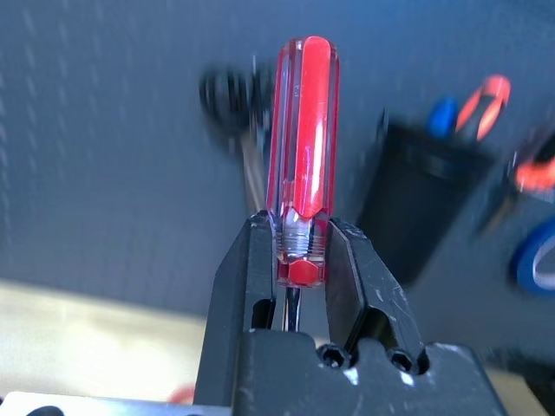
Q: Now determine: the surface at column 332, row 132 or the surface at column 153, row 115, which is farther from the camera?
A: The surface at column 153, row 115.
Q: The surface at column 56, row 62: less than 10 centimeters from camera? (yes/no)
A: No.
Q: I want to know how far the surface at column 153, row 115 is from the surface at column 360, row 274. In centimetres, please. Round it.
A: 26 centimeters.
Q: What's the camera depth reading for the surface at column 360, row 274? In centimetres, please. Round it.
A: 9 centimeters.
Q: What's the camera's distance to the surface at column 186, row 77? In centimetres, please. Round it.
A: 28 centimeters.
